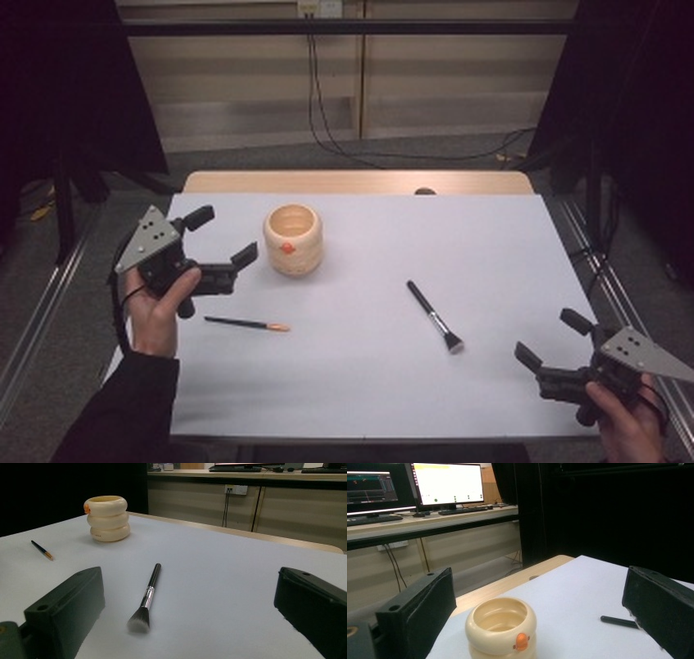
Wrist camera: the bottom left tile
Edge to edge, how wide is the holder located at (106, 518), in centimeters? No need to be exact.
10
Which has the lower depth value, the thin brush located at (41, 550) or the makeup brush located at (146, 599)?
makeup brush
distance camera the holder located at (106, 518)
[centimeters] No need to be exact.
41
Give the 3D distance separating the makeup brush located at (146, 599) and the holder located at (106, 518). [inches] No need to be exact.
10
